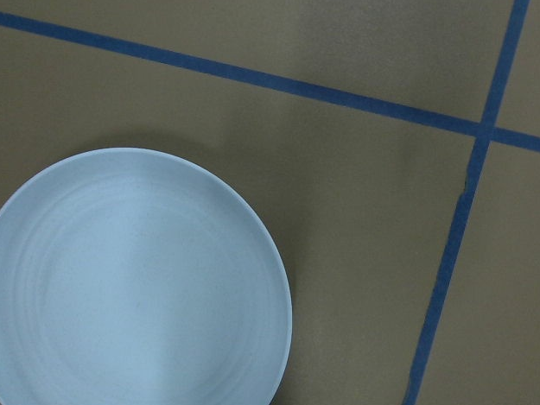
Point (314, 327) lies at roughly 11 inches from the camera.
Point (131, 364) lies at roughly 12 inches from the camera.
Point (522, 101) lies at roughly 11 inches from the camera.
Point (313, 203) lies at roughly 11 inches from the camera.
Point (56, 105) lies at roughly 12 inches from the camera.
